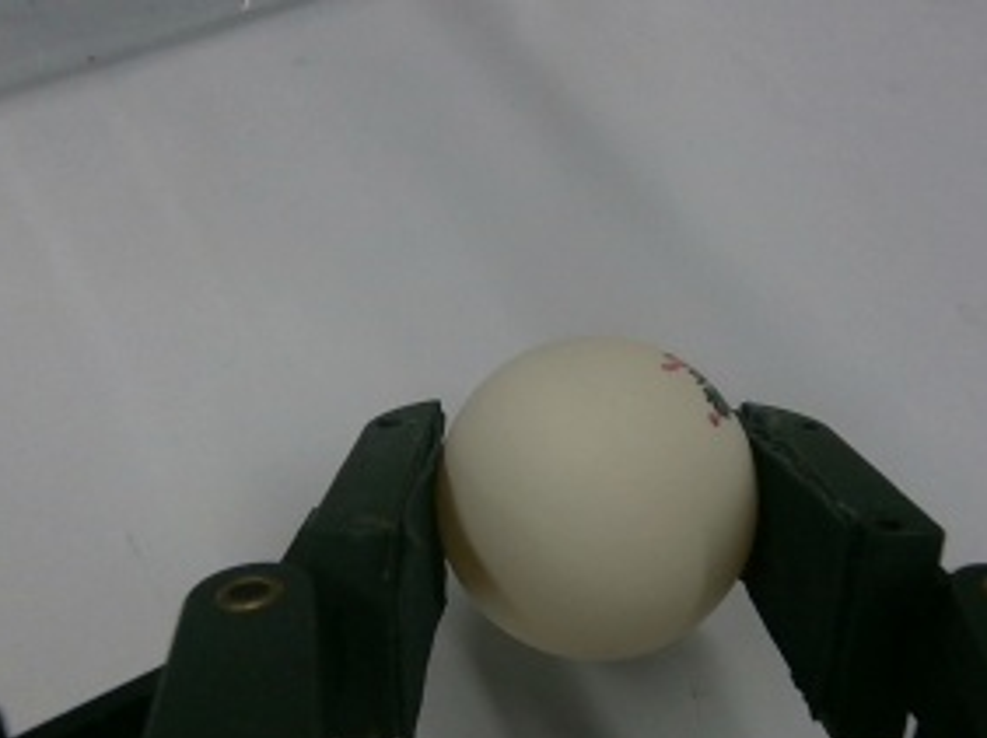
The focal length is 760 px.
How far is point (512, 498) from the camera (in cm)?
7.1
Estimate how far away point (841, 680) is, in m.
0.066
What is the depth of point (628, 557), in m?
0.069
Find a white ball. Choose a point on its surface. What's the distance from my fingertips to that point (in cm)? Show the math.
Where the fingertips would meet: at (587, 463), depth ≈ 11.2 cm
White ball: at (596, 466), depth ≈ 7.0 cm
Forward = object depth − fingertip depth = 7.0 − 11.2 = -4.2 cm
Right of the fingertips ≈ -0.2 cm
Down from the fingertips ≈ -0.2 cm
Total distance = √(forward² + right² + down²) = √((-4.2)² + (-0.2)² + (-0.2)²) = 4.2 cm
